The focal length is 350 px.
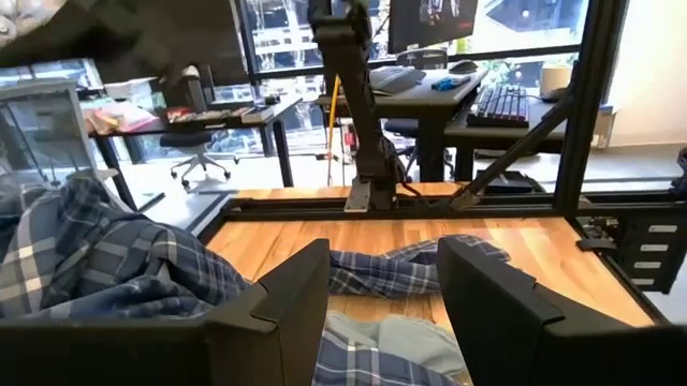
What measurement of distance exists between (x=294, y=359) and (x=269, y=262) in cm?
64.4

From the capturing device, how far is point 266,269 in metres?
0.665

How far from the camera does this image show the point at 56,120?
1.324 meters

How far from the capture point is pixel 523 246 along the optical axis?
2.169 feet

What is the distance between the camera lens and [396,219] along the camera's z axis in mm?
792

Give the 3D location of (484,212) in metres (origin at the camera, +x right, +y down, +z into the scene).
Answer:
(0.302, 0.035, 0.757)

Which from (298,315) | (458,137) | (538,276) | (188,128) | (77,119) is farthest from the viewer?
(188,128)

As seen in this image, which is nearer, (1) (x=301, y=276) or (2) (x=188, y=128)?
(1) (x=301, y=276)

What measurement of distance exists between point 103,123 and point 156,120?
30.9cm

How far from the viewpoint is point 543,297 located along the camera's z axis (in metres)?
0.066

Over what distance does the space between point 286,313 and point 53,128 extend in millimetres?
1716

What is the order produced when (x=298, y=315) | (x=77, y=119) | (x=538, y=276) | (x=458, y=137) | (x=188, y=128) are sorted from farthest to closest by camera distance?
(x=188, y=128) → (x=77, y=119) → (x=458, y=137) → (x=538, y=276) → (x=298, y=315)

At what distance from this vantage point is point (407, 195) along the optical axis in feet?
2.699

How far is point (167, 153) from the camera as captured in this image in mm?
3647

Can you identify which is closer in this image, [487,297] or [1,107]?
[487,297]

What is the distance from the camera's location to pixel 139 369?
0.119 ft

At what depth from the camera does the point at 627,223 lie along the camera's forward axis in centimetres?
75.0

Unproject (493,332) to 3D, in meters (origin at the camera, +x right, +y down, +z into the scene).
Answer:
(0.030, 0.028, 0.071)

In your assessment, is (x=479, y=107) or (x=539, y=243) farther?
(x=479, y=107)

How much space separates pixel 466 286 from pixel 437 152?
1030 mm

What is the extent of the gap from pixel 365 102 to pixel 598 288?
0.474 meters

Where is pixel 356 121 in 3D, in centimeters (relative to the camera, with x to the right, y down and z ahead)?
(1.8, -12.9, 59.5)

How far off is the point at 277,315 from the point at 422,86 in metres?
1.244
